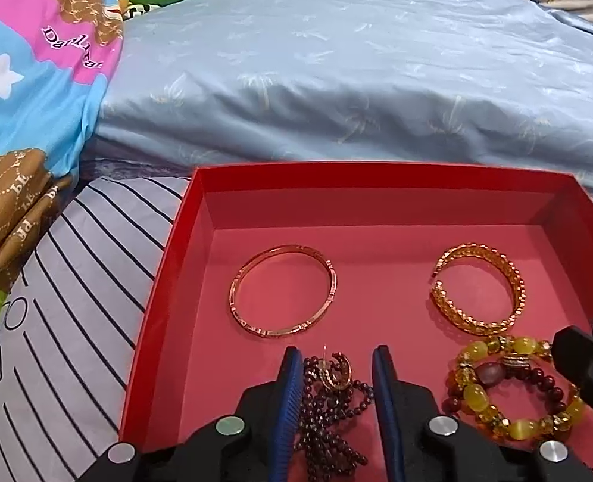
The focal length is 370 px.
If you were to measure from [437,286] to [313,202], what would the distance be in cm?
8.5

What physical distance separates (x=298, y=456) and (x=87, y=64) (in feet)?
1.51

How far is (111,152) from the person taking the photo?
0.35 meters

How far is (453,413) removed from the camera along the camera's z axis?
0.14 metres

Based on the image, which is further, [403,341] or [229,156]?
[229,156]

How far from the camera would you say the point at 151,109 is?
1.039ft

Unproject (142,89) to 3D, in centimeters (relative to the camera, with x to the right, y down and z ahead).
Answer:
(-15.7, -15.2, 32.3)

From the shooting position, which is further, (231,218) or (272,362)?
(231,218)

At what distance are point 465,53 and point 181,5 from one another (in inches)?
23.74

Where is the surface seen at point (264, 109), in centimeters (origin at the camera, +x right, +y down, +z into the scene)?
(-3.1, -11.8, 31.3)

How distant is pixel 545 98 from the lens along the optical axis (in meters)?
0.30

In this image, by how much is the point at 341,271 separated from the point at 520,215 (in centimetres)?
13.0

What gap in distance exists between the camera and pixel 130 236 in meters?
0.24

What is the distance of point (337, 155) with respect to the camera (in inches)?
13.21

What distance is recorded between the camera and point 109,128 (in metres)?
0.33

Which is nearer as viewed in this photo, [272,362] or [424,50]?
[272,362]

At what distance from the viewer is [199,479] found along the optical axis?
0.193 feet

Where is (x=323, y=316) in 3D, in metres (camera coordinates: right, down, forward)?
(0.014, 0.039, 0.185)

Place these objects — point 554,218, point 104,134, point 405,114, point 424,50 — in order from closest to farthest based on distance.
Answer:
point 554,218
point 405,114
point 104,134
point 424,50

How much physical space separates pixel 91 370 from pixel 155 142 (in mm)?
241

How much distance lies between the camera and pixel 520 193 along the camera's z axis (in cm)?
20.1

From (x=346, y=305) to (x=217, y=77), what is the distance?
0.815 feet

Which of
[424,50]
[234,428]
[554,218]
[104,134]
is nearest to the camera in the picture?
[234,428]
